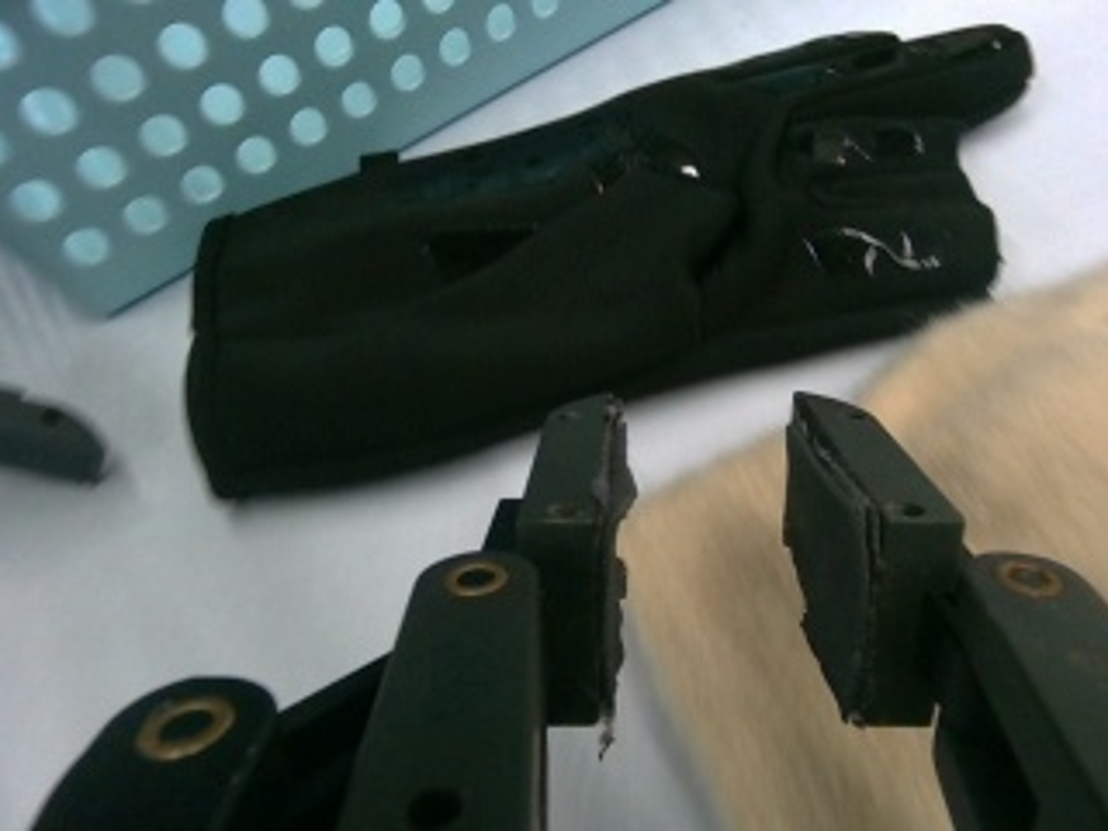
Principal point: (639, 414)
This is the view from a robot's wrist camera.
**Question:** Report the vector from the camera to the black glove as three numbers in centimetres, with axes x right, y down, z forward.
**Answer:** [2.2, -4.4, 17.1]

